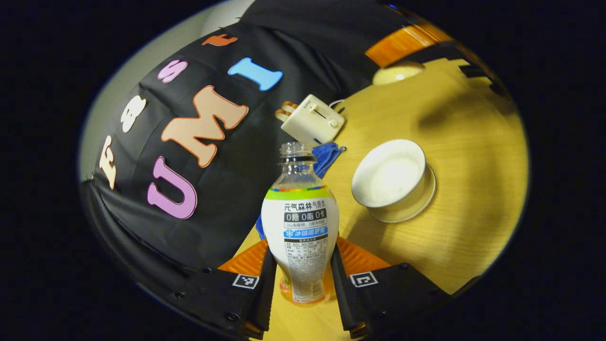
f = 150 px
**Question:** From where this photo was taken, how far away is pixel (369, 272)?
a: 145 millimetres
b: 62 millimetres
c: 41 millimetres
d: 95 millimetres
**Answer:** b

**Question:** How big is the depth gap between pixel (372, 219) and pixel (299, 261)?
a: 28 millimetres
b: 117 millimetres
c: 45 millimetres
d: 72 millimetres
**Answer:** d

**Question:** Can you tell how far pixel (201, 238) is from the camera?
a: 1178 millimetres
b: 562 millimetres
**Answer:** b

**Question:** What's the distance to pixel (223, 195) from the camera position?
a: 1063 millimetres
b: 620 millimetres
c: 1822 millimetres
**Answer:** b

